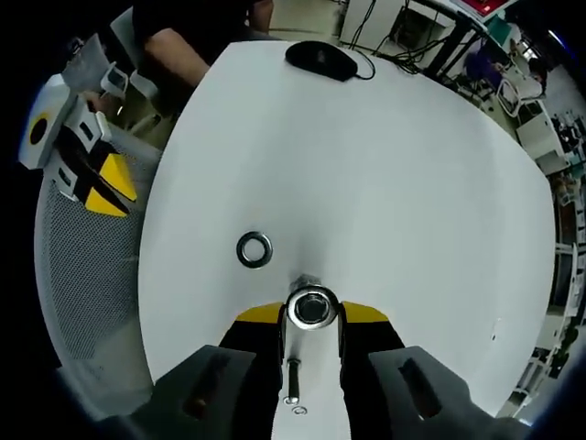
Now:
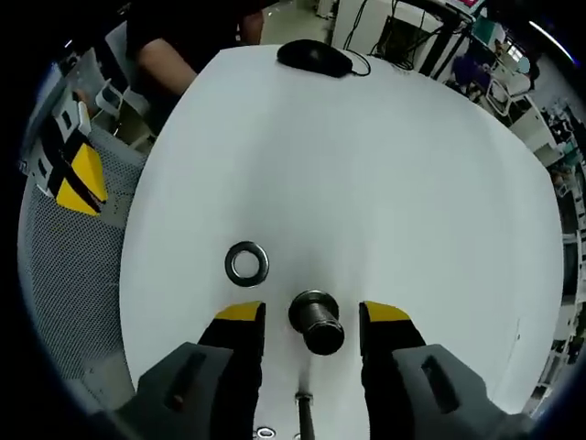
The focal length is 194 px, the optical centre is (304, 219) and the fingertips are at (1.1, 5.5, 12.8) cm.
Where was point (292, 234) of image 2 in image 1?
[292, 226]
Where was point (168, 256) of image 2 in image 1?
[186, 242]
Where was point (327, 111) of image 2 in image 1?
[329, 116]
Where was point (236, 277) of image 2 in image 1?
[245, 260]
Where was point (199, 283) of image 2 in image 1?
[213, 265]
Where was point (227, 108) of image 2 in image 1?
[237, 109]
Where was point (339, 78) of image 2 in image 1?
[343, 81]
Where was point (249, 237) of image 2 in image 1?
[256, 227]
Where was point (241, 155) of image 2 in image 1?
[250, 156]
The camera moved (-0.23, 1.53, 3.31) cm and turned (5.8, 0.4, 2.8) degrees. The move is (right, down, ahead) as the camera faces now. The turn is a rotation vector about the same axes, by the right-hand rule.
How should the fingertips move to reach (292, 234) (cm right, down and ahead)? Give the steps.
In image 1: (292, 226)
Lens distortion: too large to triangulate
Estimated depth ~ 15.5 cm
Right of the camera = (x - centre x) * depth / focal length = (292 - 304) * 15.5 / 194 = -1.0 cm
Down from the camera = (y - centre y) * depth / focal length = (234 - 219) * 15.5 / 194 = 1.2 cm
Offset = (right, down, depth) - fingertips = (-1.0, 1.2, 15.5) - (1.1, 5.5, 12.8) = (-2.1, -4.3, 2.7) cm
Would the fingertips close on that exact spot? no
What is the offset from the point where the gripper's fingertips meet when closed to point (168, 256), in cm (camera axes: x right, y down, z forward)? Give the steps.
In image 1: (186, 242)
Lens distortion: too large to triangulate
Estimated depth ~ 14.3 cm
Right of the camera ~ -12.4 cm
Down from the camera ~ 3.4 cm
Offset = (right, down, depth) - fingertips = (-12.4, 3.4, 14.3) - (1.1, 5.5, 12.8) = (-13.5, -2.1, 1.5) cm
Would the fingertips close on that exact spot? no
